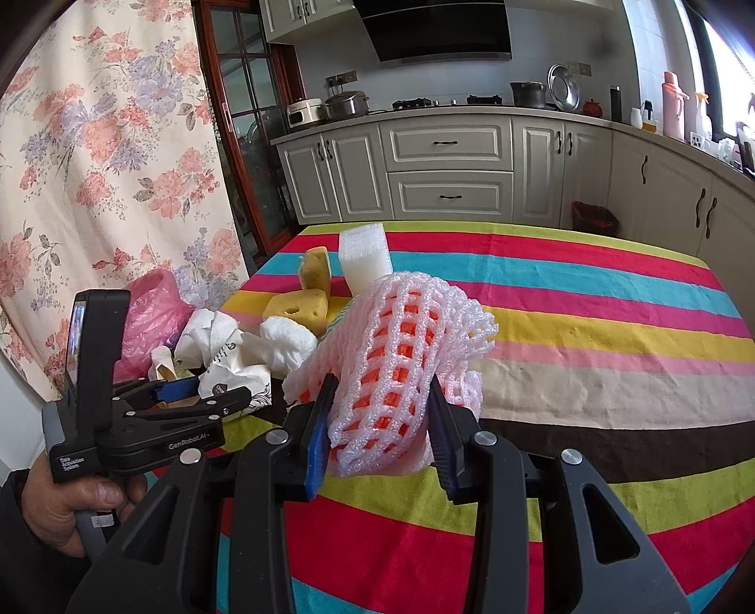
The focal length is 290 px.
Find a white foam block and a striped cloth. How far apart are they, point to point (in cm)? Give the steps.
White foam block: at (363, 246), depth ~ 30.4 cm
Striped cloth: at (622, 357), depth ~ 20.3 cm
Offset in the image plane ~ 27.4 cm
Depth offset = 30.4 - 20.3 = 10.1 cm
Distance = sqrt(offset in the image plane**2 + depth offset**2) = sqrt(27.4**2 + 10.1**2) = 29.2 cm
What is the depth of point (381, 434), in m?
0.095
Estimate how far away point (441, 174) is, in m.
1.520
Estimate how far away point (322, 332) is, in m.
0.301
